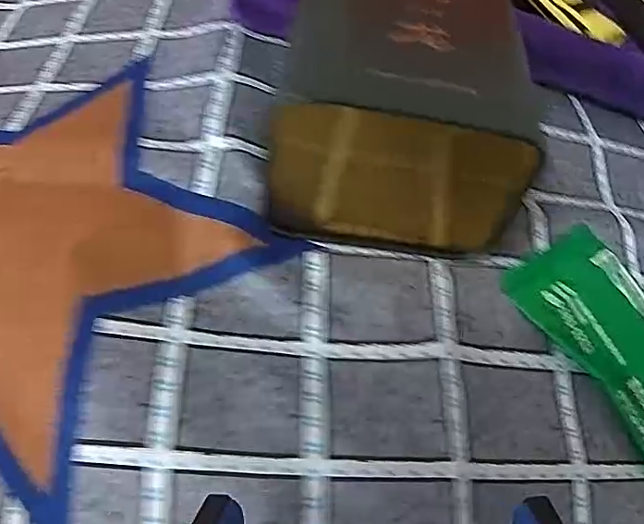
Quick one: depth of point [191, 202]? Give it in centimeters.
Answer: Point [191, 202] sits about 19.7cm away.
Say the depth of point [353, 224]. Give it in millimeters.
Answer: That's 191mm.
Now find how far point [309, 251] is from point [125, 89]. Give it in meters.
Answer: Just about 0.114m.
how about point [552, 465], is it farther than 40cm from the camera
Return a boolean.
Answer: false
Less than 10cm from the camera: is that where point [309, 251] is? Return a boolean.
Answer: false
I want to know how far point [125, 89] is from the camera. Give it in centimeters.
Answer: Point [125, 89] sits about 22.7cm away.
